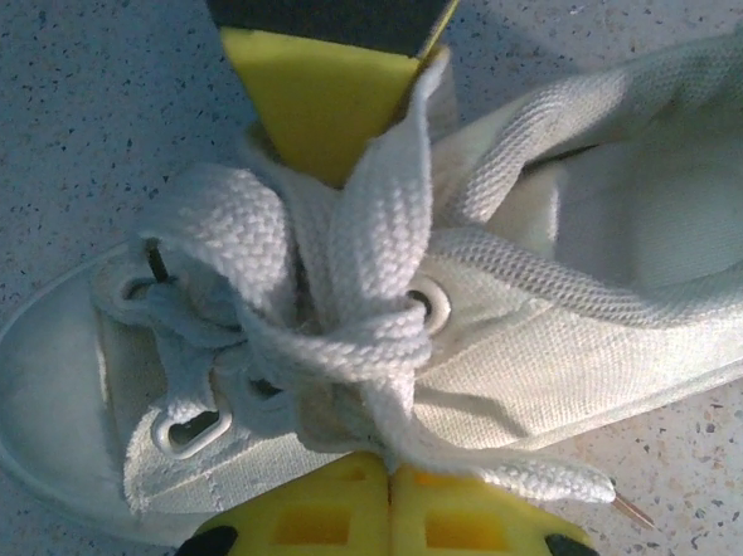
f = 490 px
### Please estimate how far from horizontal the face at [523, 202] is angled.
approx. 32°

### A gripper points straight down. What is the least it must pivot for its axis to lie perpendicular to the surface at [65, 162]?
approx. 0°

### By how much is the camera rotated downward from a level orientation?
approx. 70°

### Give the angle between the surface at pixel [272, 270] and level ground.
approx. 48°

